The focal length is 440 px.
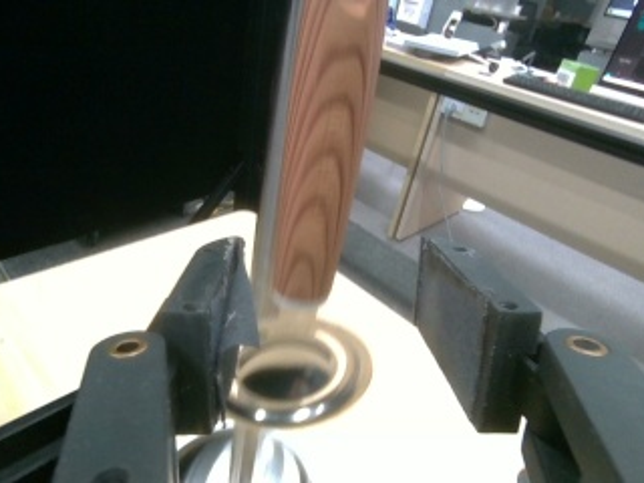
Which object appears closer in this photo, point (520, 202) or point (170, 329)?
point (170, 329)

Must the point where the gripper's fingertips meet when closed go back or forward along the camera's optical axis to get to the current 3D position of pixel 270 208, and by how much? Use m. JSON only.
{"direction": "forward", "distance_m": 0.096}

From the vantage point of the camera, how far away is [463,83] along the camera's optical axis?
3.898 ft

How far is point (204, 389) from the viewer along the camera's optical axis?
0.07m

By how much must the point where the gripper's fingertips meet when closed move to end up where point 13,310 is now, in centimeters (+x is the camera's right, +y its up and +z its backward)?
(-34.6, -6.9, -34.8)

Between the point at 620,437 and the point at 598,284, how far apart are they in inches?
100.03

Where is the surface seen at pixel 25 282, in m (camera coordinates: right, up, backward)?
(-0.357, -0.050, -0.497)

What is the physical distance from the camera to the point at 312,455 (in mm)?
399

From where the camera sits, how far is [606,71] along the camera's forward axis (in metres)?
1.85

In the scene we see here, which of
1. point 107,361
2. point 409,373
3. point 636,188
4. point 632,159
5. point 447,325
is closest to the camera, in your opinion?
point 107,361

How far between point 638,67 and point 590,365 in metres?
2.19

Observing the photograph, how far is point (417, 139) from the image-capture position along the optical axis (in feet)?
6.12

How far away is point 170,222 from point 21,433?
181.5 cm

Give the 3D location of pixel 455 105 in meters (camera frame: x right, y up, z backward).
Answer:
(0.514, 0.526, -1.731)

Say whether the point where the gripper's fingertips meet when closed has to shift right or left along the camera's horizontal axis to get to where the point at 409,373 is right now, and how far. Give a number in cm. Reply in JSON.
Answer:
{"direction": "right", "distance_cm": 9.8}

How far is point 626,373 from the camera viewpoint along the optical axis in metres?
0.06

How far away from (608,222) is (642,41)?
0.77 metres

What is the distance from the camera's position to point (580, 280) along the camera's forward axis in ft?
7.30

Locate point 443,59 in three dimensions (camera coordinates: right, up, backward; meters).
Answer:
(0.500, 0.755, -1.848)

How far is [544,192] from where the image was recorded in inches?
64.60

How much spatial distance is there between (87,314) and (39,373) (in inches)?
3.35

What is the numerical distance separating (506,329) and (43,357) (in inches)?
18.84

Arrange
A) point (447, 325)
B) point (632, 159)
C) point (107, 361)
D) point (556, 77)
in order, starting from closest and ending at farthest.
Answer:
1. point (107, 361)
2. point (447, 325)
3. point (632, 159)
4. point (556, 77)

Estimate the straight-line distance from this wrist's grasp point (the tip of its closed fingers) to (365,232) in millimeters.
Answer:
2050

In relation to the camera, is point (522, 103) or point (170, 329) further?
point (522, 103)

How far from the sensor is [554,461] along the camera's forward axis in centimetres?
6.8

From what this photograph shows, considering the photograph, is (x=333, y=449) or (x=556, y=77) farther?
(x=556, y=77)
